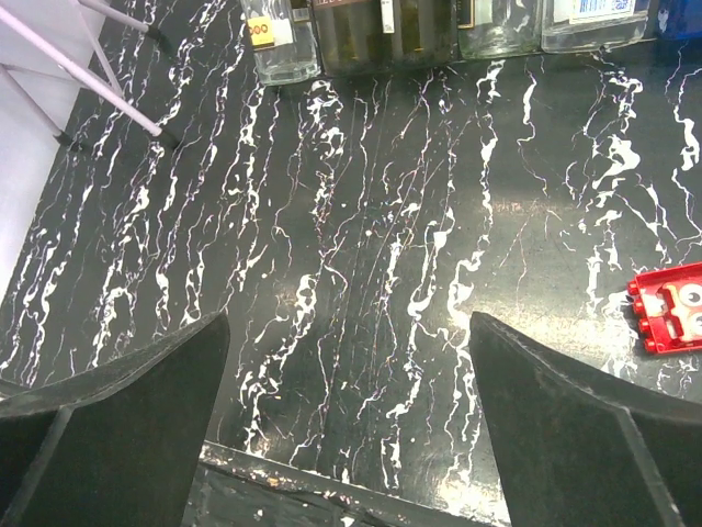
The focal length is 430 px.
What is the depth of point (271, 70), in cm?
55.1
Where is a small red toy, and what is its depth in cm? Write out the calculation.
Location: (671, 307)
Edge pixels: (664, 269), (664, 354)
Size in the image = 354 - 269 = 85 px
True size: about 6.7 cm
Depth = focal length * true size / size in the image = 430 * 6.7 / 85 = 33.9 cm
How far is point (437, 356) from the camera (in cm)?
41.8
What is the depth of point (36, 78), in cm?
74.4
